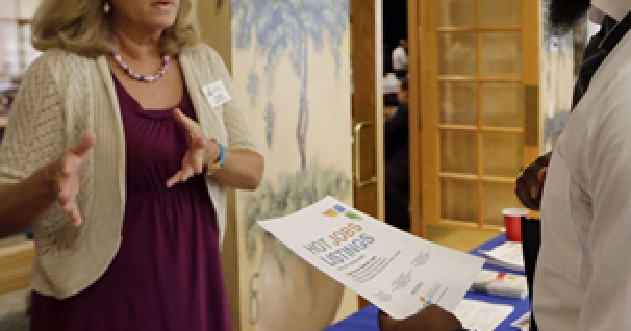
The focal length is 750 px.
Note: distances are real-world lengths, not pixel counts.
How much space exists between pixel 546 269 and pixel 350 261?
36 centimetres

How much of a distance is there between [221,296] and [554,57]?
3.92m

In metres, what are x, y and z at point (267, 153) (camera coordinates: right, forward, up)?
(-0.20, 3.21, 0.06)

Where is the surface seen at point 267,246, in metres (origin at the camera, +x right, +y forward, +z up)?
(-0.20, 3.28, -0.35)

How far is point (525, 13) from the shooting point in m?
5.12

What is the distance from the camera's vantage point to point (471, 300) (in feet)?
6.66

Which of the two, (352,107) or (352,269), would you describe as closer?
(352,269)

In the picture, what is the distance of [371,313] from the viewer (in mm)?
1956

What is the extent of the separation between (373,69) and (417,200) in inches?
81.0

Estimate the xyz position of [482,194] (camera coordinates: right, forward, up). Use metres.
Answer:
(1.26, 5.54, -0.22)

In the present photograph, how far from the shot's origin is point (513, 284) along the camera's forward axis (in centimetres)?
207

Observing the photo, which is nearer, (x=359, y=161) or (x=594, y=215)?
(x=594, y=215)

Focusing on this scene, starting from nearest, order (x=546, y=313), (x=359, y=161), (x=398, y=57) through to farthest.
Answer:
(x=546, y=313) → (x=359, y=161) → (x=398, y=57)

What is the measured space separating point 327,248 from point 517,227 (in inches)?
61.8

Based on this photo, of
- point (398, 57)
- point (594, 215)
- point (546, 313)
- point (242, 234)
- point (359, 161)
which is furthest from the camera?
point (398, 57)

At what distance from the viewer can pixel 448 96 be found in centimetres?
565

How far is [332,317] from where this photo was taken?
3732 millimetres

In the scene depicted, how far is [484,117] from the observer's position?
5474mm

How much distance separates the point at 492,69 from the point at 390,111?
2921mm

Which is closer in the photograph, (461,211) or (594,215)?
(594,215)

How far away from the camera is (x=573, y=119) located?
2.27ft

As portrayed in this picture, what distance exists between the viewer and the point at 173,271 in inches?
75.2

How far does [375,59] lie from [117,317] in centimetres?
237
